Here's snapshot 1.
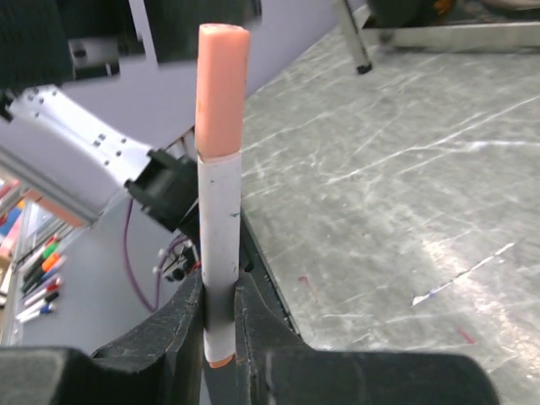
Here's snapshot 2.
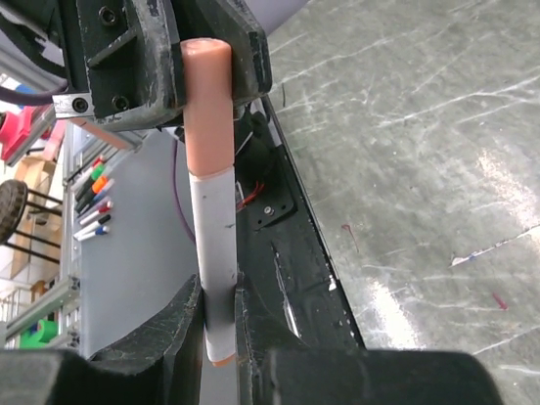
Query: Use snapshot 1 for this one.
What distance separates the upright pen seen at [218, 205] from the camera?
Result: ~109mm
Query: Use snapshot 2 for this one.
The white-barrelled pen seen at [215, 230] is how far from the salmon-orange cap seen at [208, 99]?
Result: ~42mm
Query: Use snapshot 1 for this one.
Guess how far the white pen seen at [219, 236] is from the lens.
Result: ~115mm
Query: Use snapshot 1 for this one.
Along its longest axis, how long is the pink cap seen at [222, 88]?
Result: ~31mm
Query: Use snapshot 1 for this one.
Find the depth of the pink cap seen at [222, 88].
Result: ~91mm
